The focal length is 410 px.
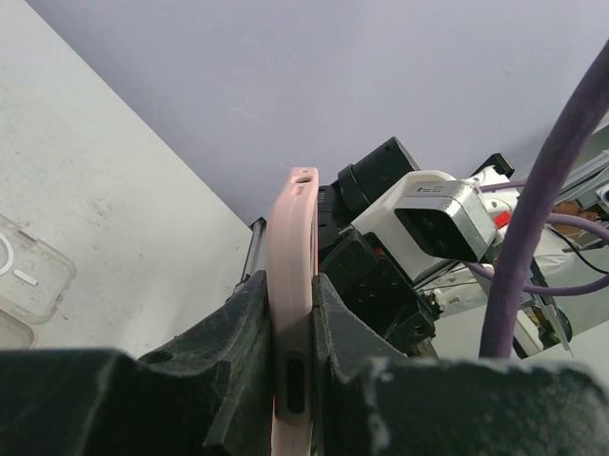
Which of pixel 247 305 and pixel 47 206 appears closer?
pixel 247 305

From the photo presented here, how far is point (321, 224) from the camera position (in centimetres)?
29.5

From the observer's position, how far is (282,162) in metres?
0.788

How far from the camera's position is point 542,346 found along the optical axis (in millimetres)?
2461

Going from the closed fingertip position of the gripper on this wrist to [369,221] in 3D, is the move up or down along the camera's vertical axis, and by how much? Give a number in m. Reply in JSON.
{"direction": "up", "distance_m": 0.023}

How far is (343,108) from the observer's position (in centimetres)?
74.3

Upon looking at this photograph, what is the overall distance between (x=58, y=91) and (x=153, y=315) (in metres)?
0.335

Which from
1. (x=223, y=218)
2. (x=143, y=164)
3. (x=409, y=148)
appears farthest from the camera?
(x=409, y=148)

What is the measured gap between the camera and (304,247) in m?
0.103

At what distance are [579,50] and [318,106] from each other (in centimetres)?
47.4

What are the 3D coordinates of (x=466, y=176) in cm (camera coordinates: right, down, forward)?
(32.6, -10.4, 82.4)

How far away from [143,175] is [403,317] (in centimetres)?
47.7

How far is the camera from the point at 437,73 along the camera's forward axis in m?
0.727

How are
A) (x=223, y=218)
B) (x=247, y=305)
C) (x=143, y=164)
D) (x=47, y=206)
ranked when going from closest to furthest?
1. (x=247, y=305)
2. (x=47, y=206)
3. (x=143, y=164)
4. (x=223, y=218)

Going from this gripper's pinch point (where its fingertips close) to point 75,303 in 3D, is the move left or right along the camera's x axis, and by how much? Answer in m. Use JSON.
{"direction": "left", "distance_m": 0.211}

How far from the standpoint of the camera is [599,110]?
0.084 meters

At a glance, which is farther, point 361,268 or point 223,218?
point 223,218

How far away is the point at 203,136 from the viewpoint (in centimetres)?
75.6

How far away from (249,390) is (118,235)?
0.456m

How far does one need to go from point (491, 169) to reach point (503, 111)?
0.351 metres

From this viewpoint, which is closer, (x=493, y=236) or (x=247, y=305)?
(x=247, y=305)

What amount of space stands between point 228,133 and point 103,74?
9.01 inches

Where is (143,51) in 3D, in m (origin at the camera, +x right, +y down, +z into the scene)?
(-0.269, -0.294, 0.688)

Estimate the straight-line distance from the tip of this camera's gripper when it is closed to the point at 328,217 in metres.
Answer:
0.156

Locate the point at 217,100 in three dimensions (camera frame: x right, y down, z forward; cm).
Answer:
(-15.3, -22.5, 72.8)

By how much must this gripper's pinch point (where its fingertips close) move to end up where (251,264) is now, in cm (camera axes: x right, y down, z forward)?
(-8.6, 4.4, 55.3)

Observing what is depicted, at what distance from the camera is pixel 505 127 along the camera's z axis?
781 millimetres
